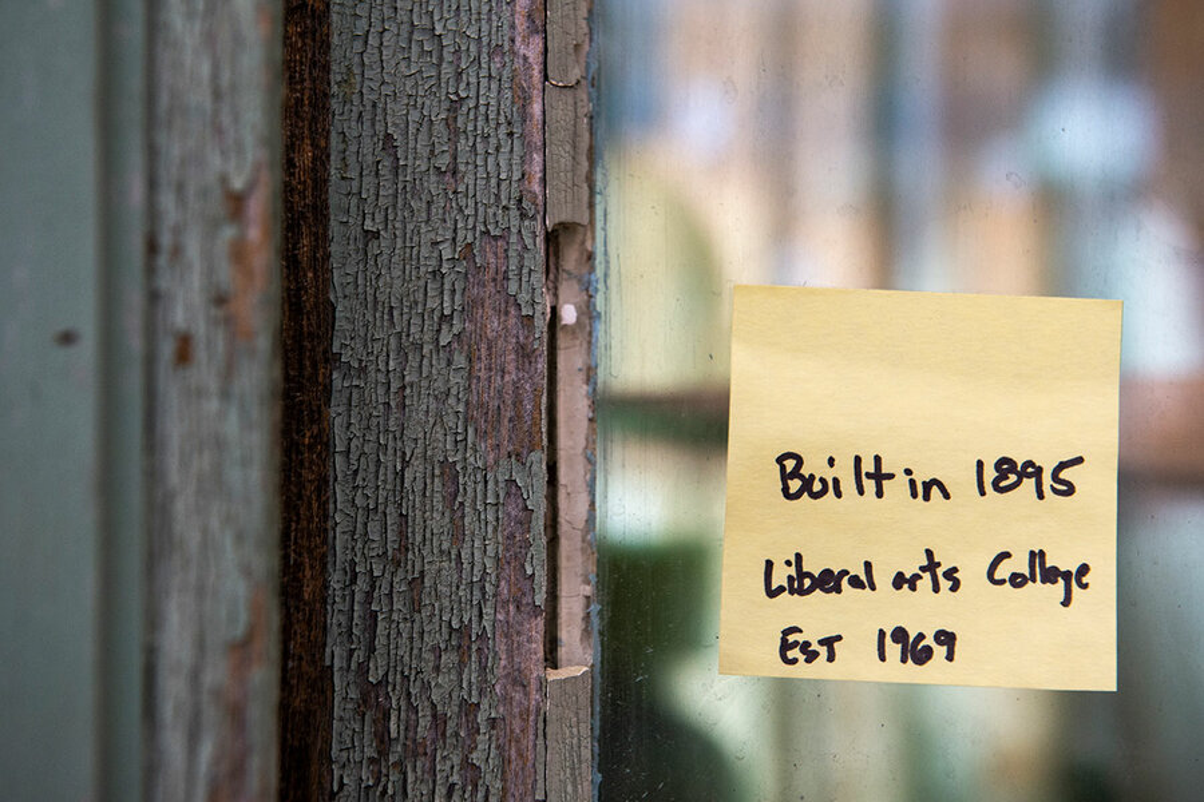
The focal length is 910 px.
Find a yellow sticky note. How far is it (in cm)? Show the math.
Position in the image: (921, 487)
Opposite edges: (736, 290), (1113, 687)
Size in the image = √((1113 − 736)² + (687 − 290)²) = 547 px
Real size ≈ 10.7 cm
Distance from the camera = focal length × real size / size in the image = 910 × 10.7 / 547 = 17.8 cm
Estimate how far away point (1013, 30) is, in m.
0.184
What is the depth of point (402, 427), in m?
0.162
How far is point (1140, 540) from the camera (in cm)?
18.3
